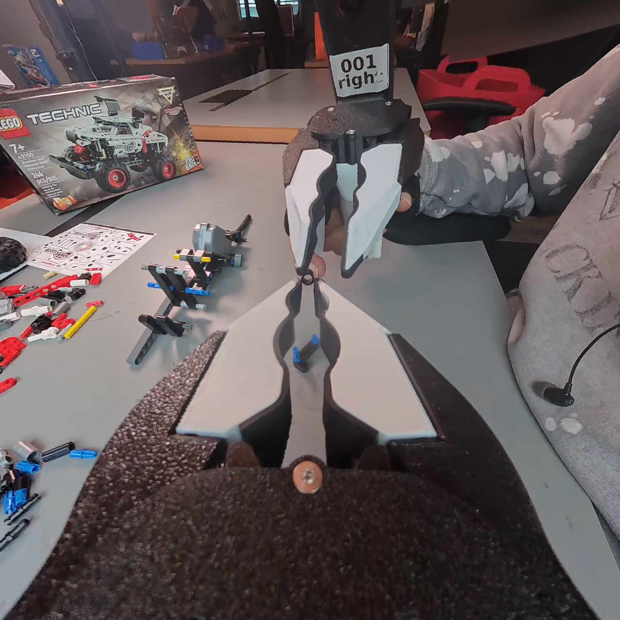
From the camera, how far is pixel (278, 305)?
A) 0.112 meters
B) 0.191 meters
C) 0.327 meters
A)
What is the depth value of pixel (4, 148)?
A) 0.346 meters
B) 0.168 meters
A)
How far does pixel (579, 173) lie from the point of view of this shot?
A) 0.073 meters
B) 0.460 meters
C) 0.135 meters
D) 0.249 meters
D)
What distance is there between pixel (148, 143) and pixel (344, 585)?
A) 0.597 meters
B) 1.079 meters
A)
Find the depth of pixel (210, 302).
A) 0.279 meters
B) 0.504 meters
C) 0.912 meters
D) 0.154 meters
A)
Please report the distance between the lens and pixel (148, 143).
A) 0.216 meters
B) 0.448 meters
B)
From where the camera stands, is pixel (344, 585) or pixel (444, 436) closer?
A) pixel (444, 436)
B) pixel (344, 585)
B)
